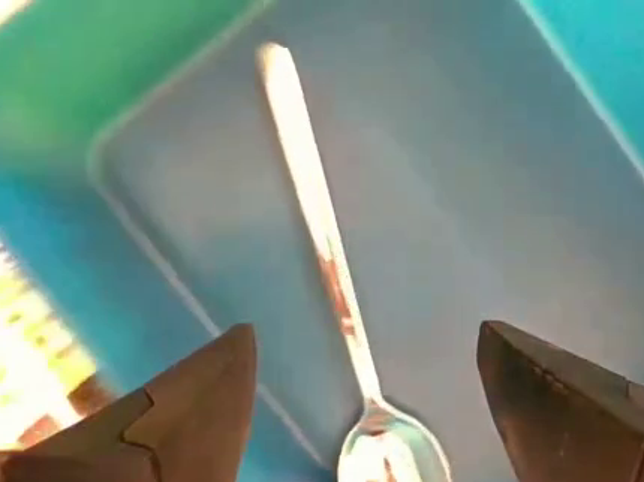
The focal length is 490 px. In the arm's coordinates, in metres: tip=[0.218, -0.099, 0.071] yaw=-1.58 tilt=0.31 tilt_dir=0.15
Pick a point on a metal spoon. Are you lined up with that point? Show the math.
Metal spoon: at (334, 285)
Spot straight below the gripper: (369, 303)
Error right in the picture: about -0.013 m
Error up in the picture: about 0.007 m
Picture right, in the arm's axes = (cos(yaw), sin(yaw)) = (cos(-1.58), sin(-1.58)) = (-0.009, -1.000)
Picture up, in the arm's axes = (-sin(yaw), cos(yaw)) = (1.000, -0.009)
Move = error right * picture right + error up * picture up = -0.013 * (-0.009, -1.000) + 0.007 * (1.000, -0.009) = (0.007, 0.013) m
New position = tip + move = (0.218, -0.099) + (0.007, 0.013) = (0.225, -0.086) m
Distance to move = sqrt(0.007^2 + 0.013^2) = 0.015 m
Lined up (within 0.02 m)? 0.015 < 0.02, so yes
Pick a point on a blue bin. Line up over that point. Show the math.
Blue bin: at (575, 195)
Spot straight below the gripper: (369, 303)
Error right in the picture: about 0.078 m
Error up in the picture: about 0.042 m
Picture right, in the arm's axes = (cos(yaw), sin(yaw)) = (cos(-1.58), sin(-1.58)) = (-0.009, -1.000)
Picture up, in the arm's axes = (-sin(yaw), cos(yaw)) = (1.000, -0.009)
Move = error right * picture right + error up * picture up = 0.078 * (-0.009, -1.000) + 0.042 * (1.000, -0.009) = (0.041, -0.078) m
New position = tip + move = (0.218, -0.099) + (0.041, -0.078) = (0.259, -0.177) m
Distance to move = sqrt(0.041^2 + (-0.078)^2) = 0.088 m
Lined up before moving (within 0.02 m)? 0.088 >= 0.02, so no
